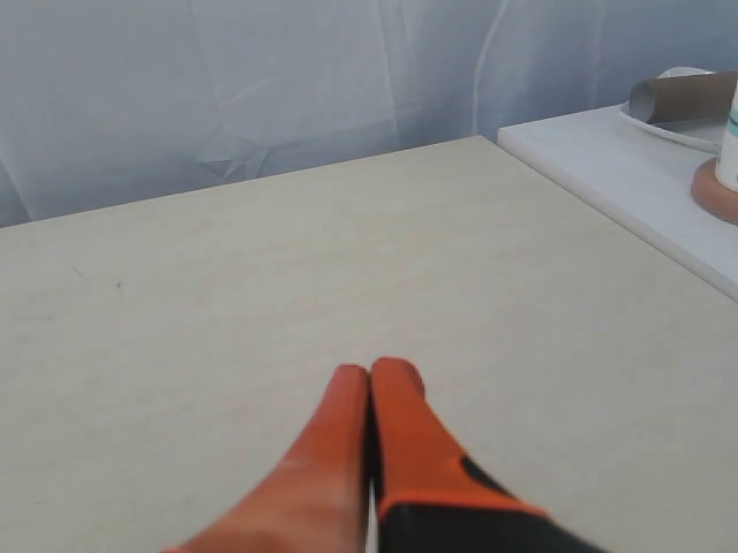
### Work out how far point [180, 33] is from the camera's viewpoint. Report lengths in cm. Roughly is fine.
63

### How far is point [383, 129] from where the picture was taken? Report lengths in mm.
763

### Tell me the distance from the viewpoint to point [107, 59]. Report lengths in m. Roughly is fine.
0.63

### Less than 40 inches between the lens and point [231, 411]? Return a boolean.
true

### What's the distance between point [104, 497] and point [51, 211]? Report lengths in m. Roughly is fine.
0.48

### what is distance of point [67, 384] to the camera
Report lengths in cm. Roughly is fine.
40

